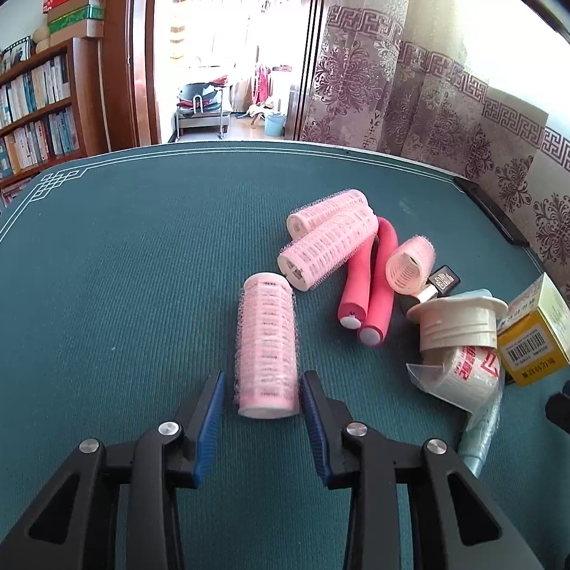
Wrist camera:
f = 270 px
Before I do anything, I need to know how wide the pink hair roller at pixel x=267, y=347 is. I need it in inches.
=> Around 1.1 inches
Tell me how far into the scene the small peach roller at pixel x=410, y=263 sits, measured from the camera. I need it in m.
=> Around 0.145 metres
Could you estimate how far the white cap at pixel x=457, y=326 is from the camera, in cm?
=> Around 11.1 centimetres
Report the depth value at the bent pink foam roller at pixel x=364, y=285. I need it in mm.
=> Around 147 millimetres
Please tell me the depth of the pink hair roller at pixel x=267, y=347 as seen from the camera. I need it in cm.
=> Around 11.7 centimetres
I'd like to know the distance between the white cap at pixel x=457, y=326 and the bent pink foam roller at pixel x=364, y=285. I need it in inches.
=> Around 2.3 inches
